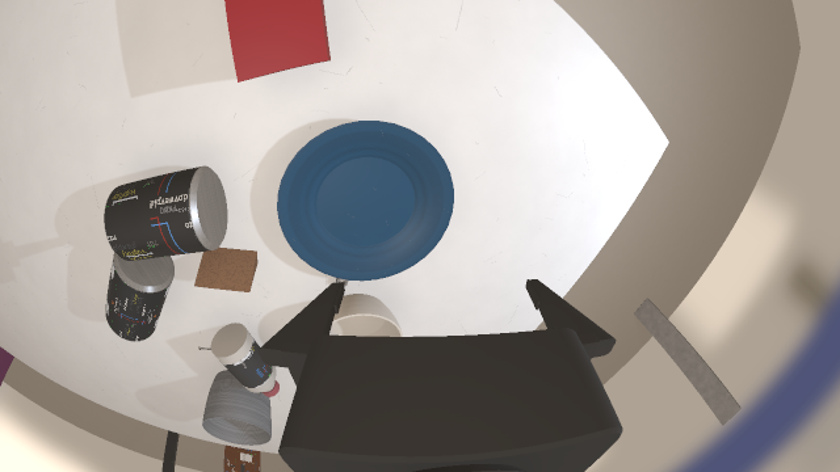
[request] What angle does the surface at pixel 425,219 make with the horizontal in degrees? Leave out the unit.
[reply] 21
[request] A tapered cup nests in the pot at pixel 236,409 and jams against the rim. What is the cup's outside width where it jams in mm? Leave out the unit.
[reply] 108
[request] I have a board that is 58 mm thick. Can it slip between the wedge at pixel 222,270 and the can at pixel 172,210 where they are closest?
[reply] Nope
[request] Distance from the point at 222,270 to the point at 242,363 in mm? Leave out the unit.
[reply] 129
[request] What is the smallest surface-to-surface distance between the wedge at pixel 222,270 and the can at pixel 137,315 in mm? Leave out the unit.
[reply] 32
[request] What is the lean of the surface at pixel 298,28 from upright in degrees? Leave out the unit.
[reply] 90
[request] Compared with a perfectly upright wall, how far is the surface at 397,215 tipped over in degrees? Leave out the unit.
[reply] 90
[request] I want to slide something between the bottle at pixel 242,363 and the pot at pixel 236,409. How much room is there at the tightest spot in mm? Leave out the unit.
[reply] 8
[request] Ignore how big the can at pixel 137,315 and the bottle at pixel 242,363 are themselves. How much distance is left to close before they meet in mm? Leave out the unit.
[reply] 76
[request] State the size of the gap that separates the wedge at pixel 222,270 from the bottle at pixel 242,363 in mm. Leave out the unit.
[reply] 93
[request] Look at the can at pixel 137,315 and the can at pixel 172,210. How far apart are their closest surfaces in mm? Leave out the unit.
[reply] 5
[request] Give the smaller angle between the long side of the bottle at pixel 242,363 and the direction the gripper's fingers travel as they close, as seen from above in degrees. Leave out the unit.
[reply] 83
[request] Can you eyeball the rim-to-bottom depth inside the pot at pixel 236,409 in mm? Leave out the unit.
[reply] 83
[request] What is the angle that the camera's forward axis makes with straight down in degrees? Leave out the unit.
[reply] 36
